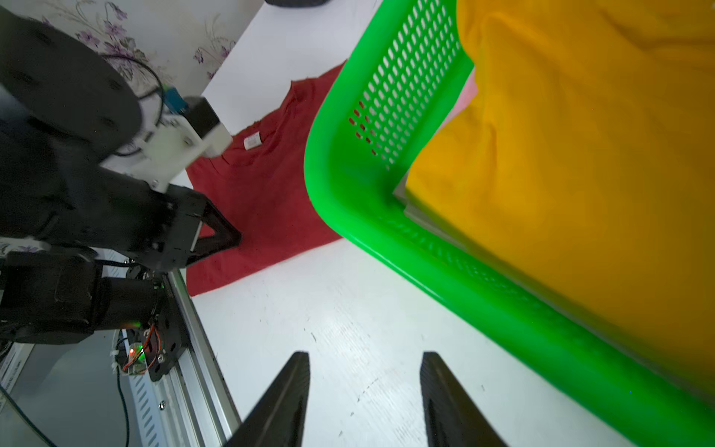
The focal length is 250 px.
For alignment with the basket near [348, 175], what lateral step should the arm take (inches)?
Answer:
Best guess: 0.4 in left.
In the wrist camera image, does the gripper need to move up or down to point straight at the mustard yellow t-shirt near [579, 155]?
Answer:
Direction: up.
What side-to-side motion aligns the claw with the mustard yellow t-shirt near [579, 155] (inches)?
Answer:
Probably 4.8 in right.
If I want the jaws centered on the basket near [348, 175] vertically in the wrist view, how far up or down do I go (inches)?
Answer:
1.2 in up.
Could you estimate how far the mustard yellow t-shirt near [579, 155] is from the camera (inches)?
Answer:
It's 5.5 in away.
